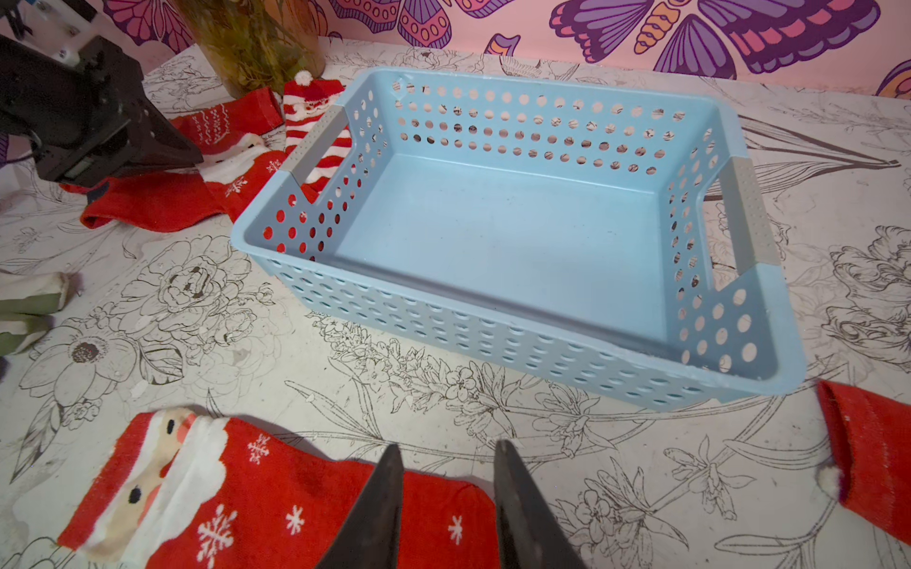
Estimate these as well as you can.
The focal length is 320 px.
After exchanging the two side halves of this picture, would the left half contain the part of the red fabric at 118,467? Answer: no
The red fabric at 118,467 should sit in the middle of the final image. Trimming is not allowed, only adding canvas: which side, left or right? Answer: left
To get the Santa-faced snowflake sock at 248,502 out of the picture by the shortest sideways route, do I slide it right or left? Answer: left
